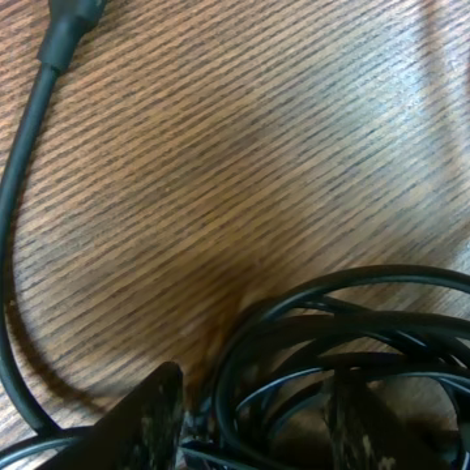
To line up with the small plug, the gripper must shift left.
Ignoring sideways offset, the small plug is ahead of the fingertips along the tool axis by 2.9 centimetres.
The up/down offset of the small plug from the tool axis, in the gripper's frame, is 7.2 centimetres up.
